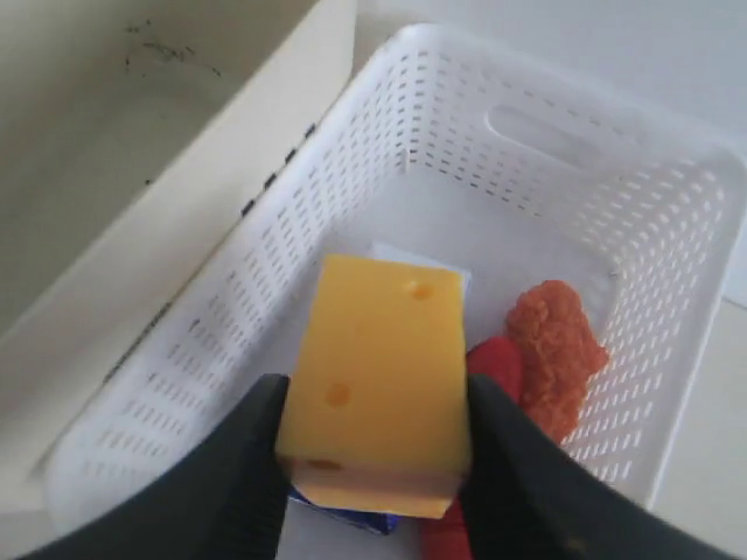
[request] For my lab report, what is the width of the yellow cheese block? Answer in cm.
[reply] 3.3 centimeters
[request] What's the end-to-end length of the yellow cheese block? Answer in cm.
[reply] 5.3 centimeters
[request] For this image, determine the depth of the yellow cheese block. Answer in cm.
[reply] 11.1 centimeters
